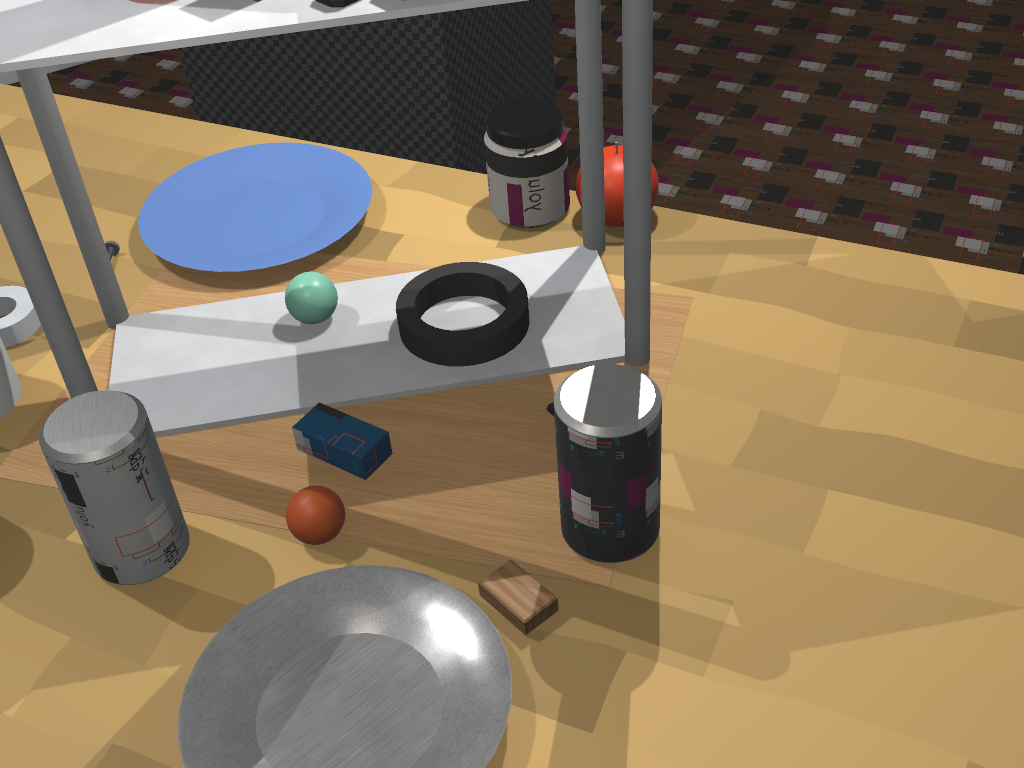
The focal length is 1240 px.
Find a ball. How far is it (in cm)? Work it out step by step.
Pixel: (315, 515)
Edges: (286, 515), (344, 515)
Apparent size = 344 − 286 = 58 px
Actual size ≈ 3.8 cm
Depth = focal length × actual size ÷ apparent size = 1240 × 3.8 ÷ 58 = 81.2 cm
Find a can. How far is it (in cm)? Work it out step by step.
Pixel: (115, 486)
Edges: (80, 395), (150, 580)
Apparent size = √((150 − 80)² + (580 − 395)²) = 198 px
Actual size ≈ 13.1 cm
Depth = focal length × actual size ÷ apparent size = 1240 × 13.1 ÷ 198 = 82.0 cm
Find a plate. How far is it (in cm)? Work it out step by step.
Pixel: (255, 207)
Edges: (139, 232), (371, 182)
Apparent size = √((371 − 139)² + (232 − 182)²) = 237 px
Actual size ≈ 21.5 cm
Depth = focal length × actual size ÷ apparent size = 1240 × 21.5 ÷ 237 = 112.5 cm
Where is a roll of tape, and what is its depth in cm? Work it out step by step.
Pixel: (469, 340)
Edges: (397, 320), (528, 308)
Apparent size = √((528 − 397)² + (320 − 308)²) = 132 px
Actual size ≈ 10.4 cm
Depth = focal length × actual size ÷ apparent size = 1240 × 10.4 ÷ 132 = 97.7 cm
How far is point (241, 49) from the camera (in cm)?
231.5
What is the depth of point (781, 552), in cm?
80.8
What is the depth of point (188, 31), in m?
0.75
